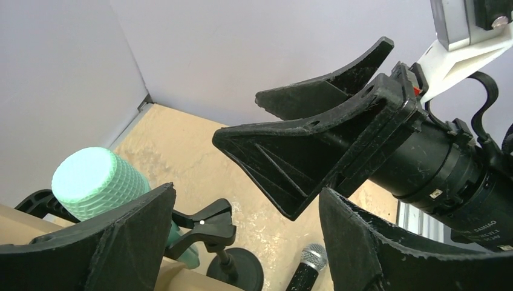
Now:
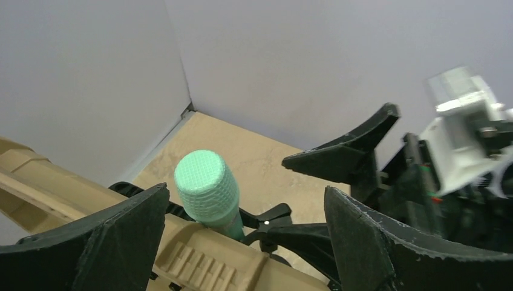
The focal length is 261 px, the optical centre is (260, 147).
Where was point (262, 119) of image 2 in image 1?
[224, 108]
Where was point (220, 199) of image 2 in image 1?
[115, 205]
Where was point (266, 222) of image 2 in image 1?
[201, 222]
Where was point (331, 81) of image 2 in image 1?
[289, 64]
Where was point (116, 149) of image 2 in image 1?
[61, 149]
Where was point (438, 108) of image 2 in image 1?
moved
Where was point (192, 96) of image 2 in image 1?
[148, 86]
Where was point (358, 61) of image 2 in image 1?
[313, 41]
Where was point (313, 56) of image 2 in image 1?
[267, 38]
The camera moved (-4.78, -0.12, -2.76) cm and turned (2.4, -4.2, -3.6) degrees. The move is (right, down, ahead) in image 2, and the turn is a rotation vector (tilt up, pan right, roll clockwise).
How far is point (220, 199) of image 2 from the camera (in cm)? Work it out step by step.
Same point in image 1: (115, 205)
Lens distortion: small
With the camera's turn undone = (115, 205) rotated by (-2.4, 4.2, 3.6) degrees = (134, 206)
Disparity in x = 134 − 220 = -86 px
Pixels from centre = 134 − 260 = -126 px
Depth = (focal length × move right − pixels from centre × move ahead) / disparity = (261 × (-4.78) − (-126) × (-2.76)) / (-86) = (-1247.58 − 347.76) / (-86) = -1595.34 / (-86) = 18.6 cm
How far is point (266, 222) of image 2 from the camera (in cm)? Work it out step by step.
Same point in image 1: (201, 222)
Lens distortion: small
With the camera's turn undone = (201, 222) rotated by (-2.4, 4.2, 3.6) degrees = (215, 230)
Disparity in x = 215 − 266 = -51 px
Pixels from centre = 215 − 260 = -45 px
Depth = (focal length × move right − pixels from centre × move ahead) / disparity = (261 × (-4.78) − (-45) × (-2.76)) / (-51) = (-1247.58 − 124.2) / (-51) = -1371.78 / (-51) = 26.9 cm
